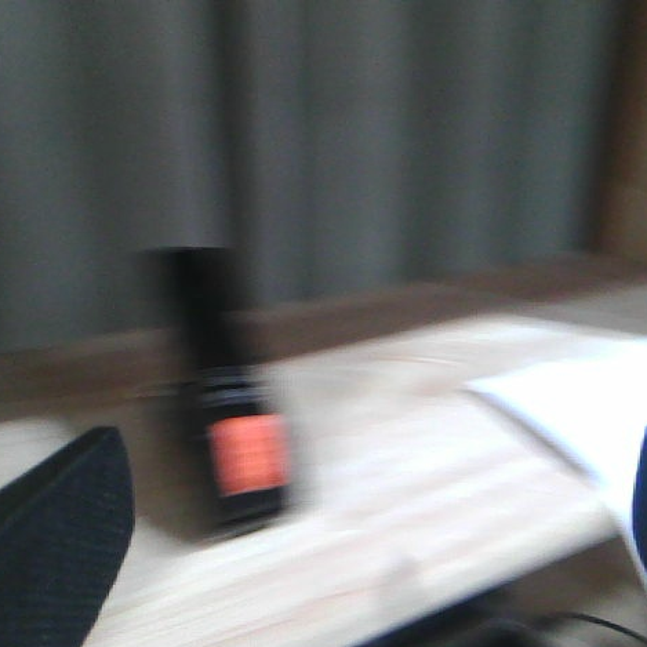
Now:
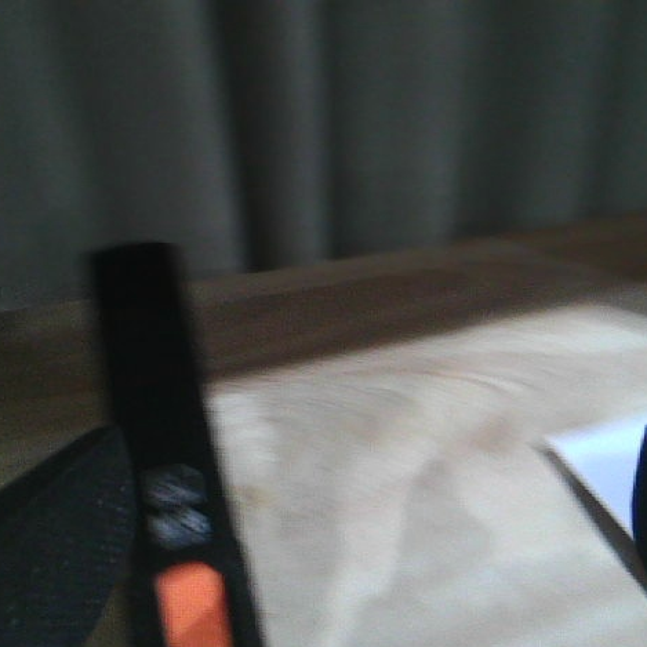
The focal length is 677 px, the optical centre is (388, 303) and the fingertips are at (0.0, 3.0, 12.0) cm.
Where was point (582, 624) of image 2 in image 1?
[499, 474]
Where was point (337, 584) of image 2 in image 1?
[336, 466]
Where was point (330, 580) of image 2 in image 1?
[331, 465]
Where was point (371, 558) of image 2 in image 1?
[355, 452]
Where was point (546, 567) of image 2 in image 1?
[473, 448]
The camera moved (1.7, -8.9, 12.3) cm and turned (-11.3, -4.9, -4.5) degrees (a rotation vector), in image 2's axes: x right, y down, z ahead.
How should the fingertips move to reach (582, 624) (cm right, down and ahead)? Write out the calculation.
In image 1: (499, 474)
Lens distortion: small
Corrected for the turn = (499, 474) rotated by (11.3, 4.9, 4.5) degrees = (547, 349)
Parallax in y = 349 - 624 = -275 px
Pixels from centre = 349 - 303 = 46 px
Depth = (focal length * move down - pixels from centre * move ahead) / parallax = (677 * (-8.9) - 46 * 12.3) / (-275) = (-6025.3 - 565.8) / (-275) = -6591.1 / (-275) = 24.0 cm
Right of the camera = (x - centre x) * depth / focal length = (582 - 388) * 24.0 / 677 = 6.9 cm
Down from the camera = (y - centre y) * depth / focal length = (624 - 303) * 24.0 / 677 = 11.4 cm
From the fingertips = (right, down, depth) - fingertips = (6.9, 11.4, 24.0) - (0.0, 3.0, 12.0) = (6.9, 8.4, 12.0) cm
Between the fingers? no
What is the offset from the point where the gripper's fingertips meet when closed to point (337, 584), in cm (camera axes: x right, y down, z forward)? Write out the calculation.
In image 1: (336, 466)
Lens distortion: small
Corrected for the turn = (336, 466) rotated by (11.3, 4.9, 4.5) degrees = (388, 327)
Parallax in y = 327 - 584 = -257 px
Pixels from centre = 327 - 303 = 24 px
Depth = (focal length * move down - pixels from centre * move ahead) / parallax = (677 * (-8.9) - 24 * 12.3) / (-257) = (-6025.3 - 295.2) / (-257) = -6320.5 / (-257) = 24.6 cm
Right of the camera = (x - centre x) * depth / focal length = (337 - 388) * 24.6 / 677 = -1.9 cm
Down from the camera = (y - centre y) * depth / focal length = (584 - 303) * 24.6 / 677 = 10.2 cm
From the fingertips = (right, down, depth) - fingertips = (-1.9, 10.2, 24.6) - (0.0, 3.0, 12.0) = (-1.9, 7.2, 12.6) cm
Between the fingers? no
